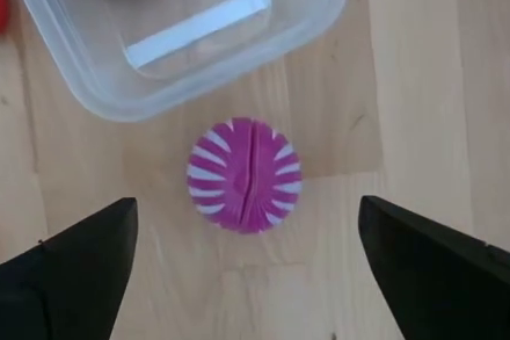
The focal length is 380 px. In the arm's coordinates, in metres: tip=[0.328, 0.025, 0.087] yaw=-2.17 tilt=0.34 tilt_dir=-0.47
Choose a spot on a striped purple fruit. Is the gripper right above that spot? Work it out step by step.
Striped purple fruit: at (243, 174)
Where the gripper would land: (241, 188)
Offset right in the image ≈ 0.001 m
Offset up in the image ≈ 0.006 m
Image right, in the arm's axes = (cos(yaw), sin(yaw)) = (cos(-2.17), sin(-2.17)) = (-0.564, -0.826)
Image up, in the arm's axes = (-sin(yaw), cos(yaw)) = (0.826, -0.564)
Move = offset right × image right + offset up × image up = 0.001 × (-0.564, -0.826) + 0.006 × (0.826, -0.564) = (0.004, -0.004) m
Goal = tip + move = (0.328, 0.025) + (0.004, -0.004) = (0.332, 0.021) m
Distance to move = √(0.004² + (-0.004)²) = 0.006 m
Lined up (within 0.02 m)? 0.006 < 0.02, so yes
